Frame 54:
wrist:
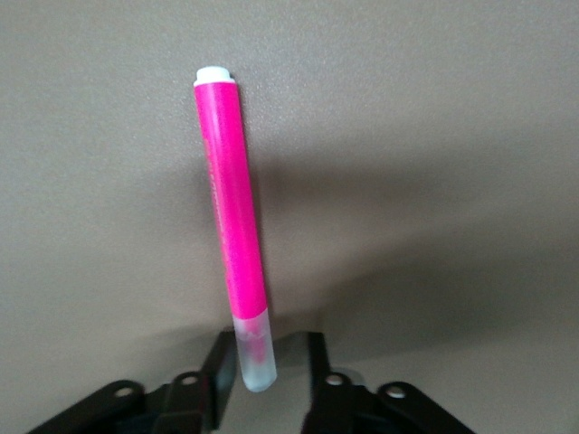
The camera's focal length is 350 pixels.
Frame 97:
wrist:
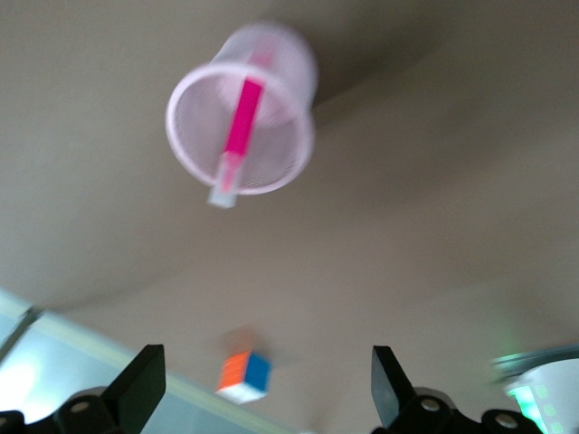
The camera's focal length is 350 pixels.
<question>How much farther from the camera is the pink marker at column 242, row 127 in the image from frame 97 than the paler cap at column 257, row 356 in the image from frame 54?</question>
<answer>9.8 centimetres.</answer>
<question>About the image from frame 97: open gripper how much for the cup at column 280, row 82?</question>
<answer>Around 8.6 centimetres.</answer>
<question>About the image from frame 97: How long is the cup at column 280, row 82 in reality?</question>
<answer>Around 12.2 centimetres.</answer>
